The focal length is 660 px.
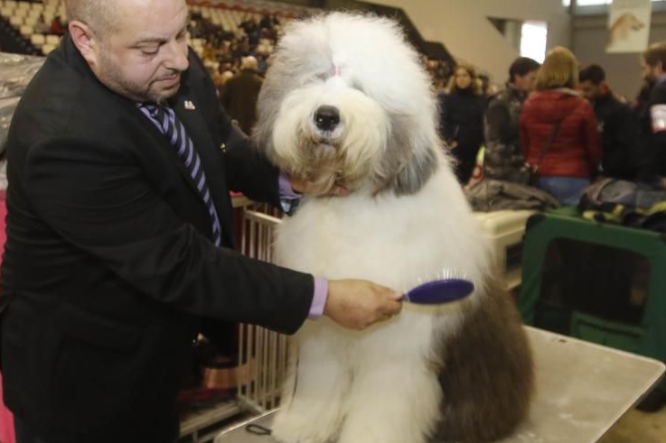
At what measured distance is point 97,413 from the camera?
1397 millimetres

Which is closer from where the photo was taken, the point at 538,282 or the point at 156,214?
the point at 156,214

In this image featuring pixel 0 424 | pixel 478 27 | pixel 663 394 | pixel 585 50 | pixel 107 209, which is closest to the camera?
pixel 107 209

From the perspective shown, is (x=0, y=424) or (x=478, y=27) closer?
(x=0, y=424)

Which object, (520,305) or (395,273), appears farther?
(520,305)

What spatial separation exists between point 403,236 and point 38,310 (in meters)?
0.78

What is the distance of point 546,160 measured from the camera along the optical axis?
4.27 metres

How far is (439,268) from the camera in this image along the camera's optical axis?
1.40 meters

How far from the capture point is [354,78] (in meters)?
1.34

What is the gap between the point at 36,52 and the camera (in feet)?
36.6

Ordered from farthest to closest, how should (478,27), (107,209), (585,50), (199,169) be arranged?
(585,50) → (478,27) → (199,169) → (107,209)

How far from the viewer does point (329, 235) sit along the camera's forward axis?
1.40 metres

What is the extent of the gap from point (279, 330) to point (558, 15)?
2317 centimetres

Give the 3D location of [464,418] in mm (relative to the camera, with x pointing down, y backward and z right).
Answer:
(446, -1517, 296)

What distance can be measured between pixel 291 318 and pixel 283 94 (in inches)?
18.5

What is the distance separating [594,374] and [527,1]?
20.8m

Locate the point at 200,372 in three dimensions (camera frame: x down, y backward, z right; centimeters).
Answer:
(61, -264, -53)

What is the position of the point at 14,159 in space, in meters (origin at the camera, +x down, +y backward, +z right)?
(-0.12, -1.27, -0.62)

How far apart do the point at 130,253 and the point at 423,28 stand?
16.6 metres

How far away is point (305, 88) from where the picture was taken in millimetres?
1344

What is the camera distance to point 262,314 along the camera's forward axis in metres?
1.29

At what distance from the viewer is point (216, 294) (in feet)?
4.18

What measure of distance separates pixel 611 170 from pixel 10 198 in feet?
12.7
